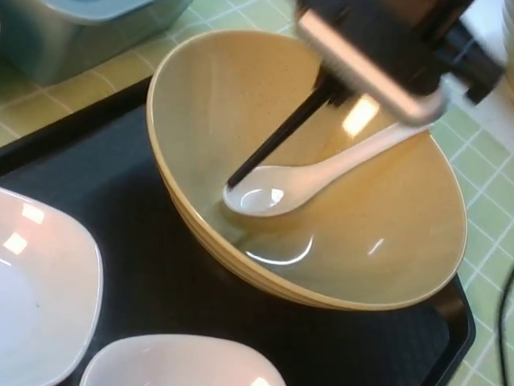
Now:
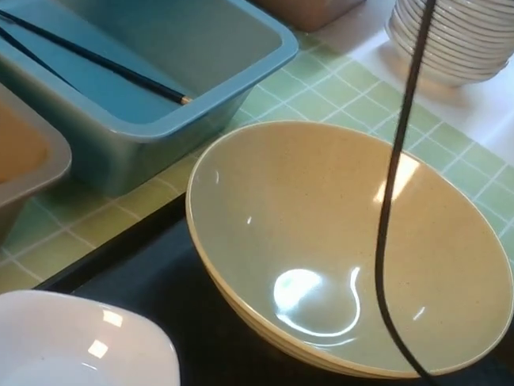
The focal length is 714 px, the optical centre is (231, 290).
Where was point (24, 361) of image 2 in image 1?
out of view
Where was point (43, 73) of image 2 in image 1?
out of view
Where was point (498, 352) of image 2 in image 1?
hidden
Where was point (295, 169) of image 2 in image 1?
[242, 77]
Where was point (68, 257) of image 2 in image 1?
out of view
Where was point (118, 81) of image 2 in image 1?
out of view
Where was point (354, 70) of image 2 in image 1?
out of view
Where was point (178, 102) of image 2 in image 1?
out of view
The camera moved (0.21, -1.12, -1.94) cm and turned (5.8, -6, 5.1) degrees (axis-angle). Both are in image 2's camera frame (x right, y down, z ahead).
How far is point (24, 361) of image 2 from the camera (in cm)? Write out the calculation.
Match in image 1: out of view, so can't triangulate
Depth ≈ 42.3 cm
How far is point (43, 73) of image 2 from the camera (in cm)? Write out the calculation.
Match in image 1: out of view, so can't triangulate
Depth ≈ 48.2 cm
